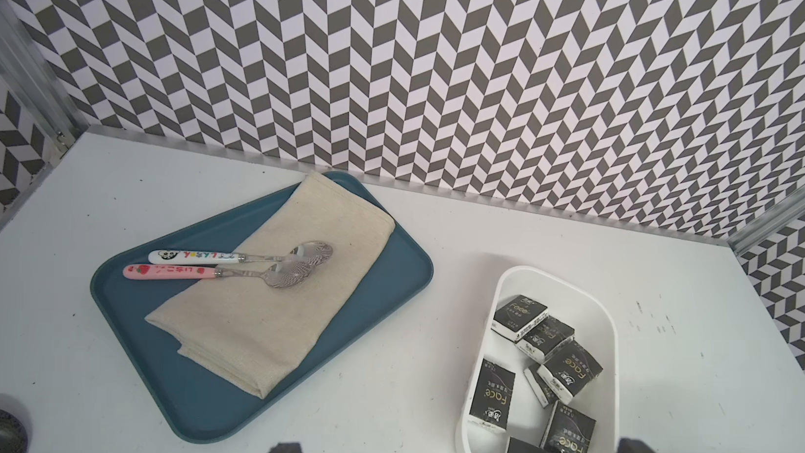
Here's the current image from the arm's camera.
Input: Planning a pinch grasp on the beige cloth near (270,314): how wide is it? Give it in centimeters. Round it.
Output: The beige cloth near (270,314): about 15 centimeters.
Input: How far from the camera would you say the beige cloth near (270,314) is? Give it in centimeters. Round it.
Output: 37 centimeters, roughly.
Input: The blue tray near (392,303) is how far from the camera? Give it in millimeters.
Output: Roughly 425 millimeters.
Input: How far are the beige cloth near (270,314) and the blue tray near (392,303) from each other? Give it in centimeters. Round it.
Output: Approximately 14 centimeters.
